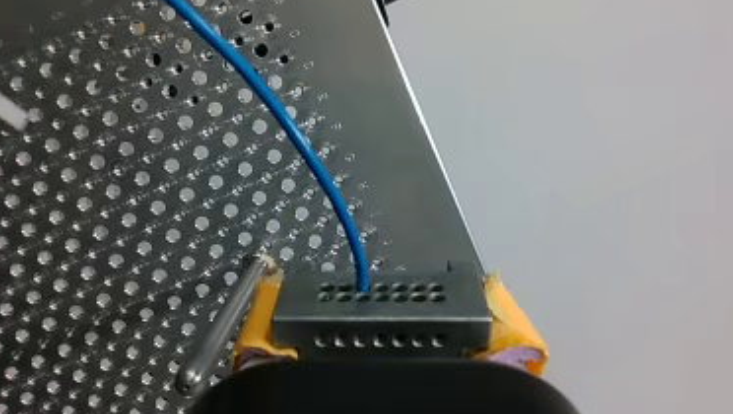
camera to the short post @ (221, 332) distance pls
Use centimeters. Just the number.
27.1
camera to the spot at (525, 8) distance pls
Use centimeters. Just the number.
37.5
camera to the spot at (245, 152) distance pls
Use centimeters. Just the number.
36.8
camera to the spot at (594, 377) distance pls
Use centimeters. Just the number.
40.5
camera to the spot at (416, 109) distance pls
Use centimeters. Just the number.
36.5
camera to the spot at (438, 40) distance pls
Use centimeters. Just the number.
37.8
